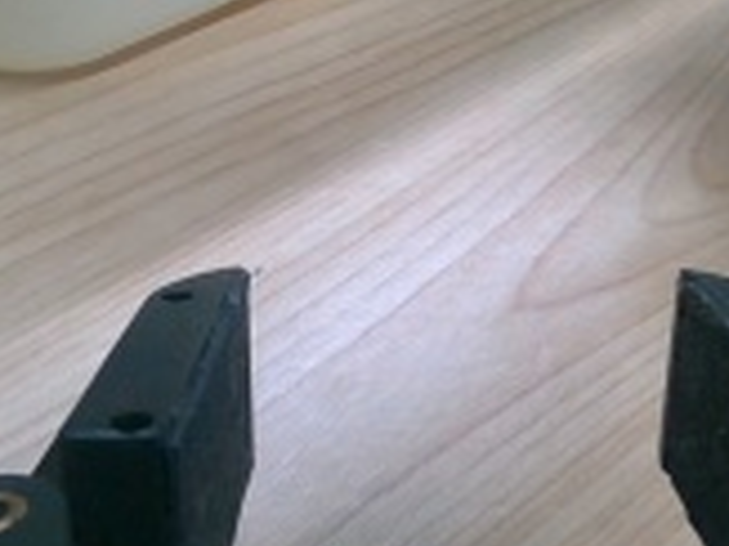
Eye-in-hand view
So which is further, the spot at pixel column 252, row 100 or the spot at pixel column 409, row 373?

the spot at pixel column 252, row 100

Identify the one closer to the camera: the spot at pixel column 717, row 400 or the spot at pixel column 360, row 96.

the spot at pixel column 717, row 400

Range to the spot at pixel column 480, row 217, in cm?

15.8 centimeters

